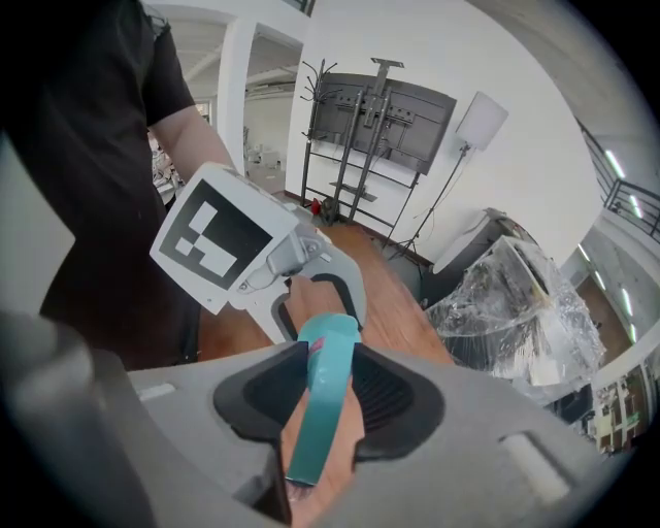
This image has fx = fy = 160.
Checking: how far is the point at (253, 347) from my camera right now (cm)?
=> 29 cm.
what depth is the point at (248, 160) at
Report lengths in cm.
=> 294 cm.
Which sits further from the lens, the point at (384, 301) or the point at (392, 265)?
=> The point at (392, 265).
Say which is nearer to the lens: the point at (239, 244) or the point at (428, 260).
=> The point at (239, 244).
